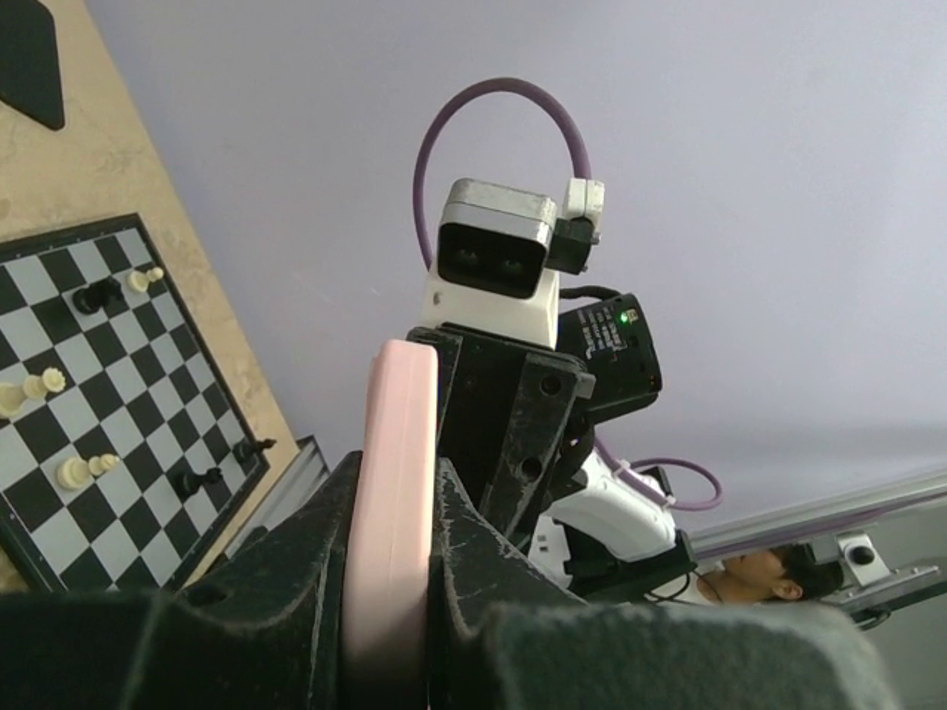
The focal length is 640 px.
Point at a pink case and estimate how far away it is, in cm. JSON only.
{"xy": [389, 531], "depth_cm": 9.6}
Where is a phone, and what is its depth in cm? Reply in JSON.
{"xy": [24, 67], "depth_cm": 59.5}
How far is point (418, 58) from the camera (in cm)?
72.8
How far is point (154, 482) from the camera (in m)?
0.56
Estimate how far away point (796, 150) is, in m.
0.71
